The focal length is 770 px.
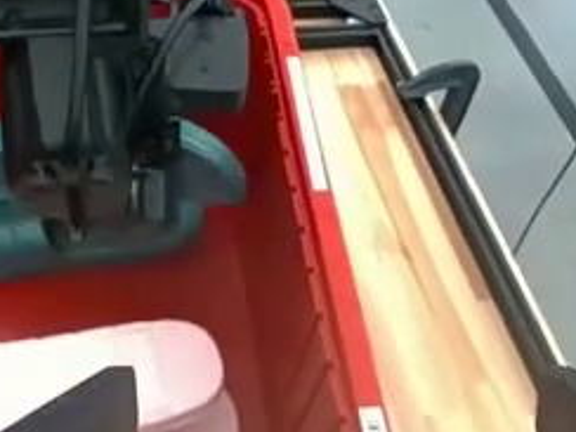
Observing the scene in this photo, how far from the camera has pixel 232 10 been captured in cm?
45.7

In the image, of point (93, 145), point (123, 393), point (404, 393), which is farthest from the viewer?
point (404, 393)

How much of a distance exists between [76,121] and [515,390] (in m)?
0.47

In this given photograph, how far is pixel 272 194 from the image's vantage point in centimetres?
55.0

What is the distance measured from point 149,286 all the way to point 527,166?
1612 millimetres

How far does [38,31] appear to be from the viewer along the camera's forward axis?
339mm

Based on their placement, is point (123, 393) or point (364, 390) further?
point (364, 390)

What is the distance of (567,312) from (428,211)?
115.3 centimetres

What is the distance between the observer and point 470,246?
740 millimetres

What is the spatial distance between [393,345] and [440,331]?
48mm

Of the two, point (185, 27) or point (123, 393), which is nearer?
point (123, 393)

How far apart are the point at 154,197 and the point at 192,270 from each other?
8.77 inches

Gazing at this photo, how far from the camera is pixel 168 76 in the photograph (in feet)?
1.41

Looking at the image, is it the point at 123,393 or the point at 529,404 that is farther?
the point at 529,404

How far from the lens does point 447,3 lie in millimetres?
2463

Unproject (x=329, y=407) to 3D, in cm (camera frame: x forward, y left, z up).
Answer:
(41.9, -2.3, -10.7)

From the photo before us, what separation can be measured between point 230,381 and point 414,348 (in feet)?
0.55

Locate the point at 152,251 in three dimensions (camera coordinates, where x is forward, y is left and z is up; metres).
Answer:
(0.631, 0.113, -0.030)

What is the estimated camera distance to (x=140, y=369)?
49.5 centimetres

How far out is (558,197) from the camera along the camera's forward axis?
6.581 feet

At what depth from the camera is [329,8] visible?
0.92 meters

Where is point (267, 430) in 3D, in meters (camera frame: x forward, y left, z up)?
(0.573, 0.015, -0.164)

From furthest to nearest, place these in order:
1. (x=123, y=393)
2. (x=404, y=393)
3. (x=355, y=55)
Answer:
(x=355, y=55) → (x=404, y=393) → (x=123, y=393)
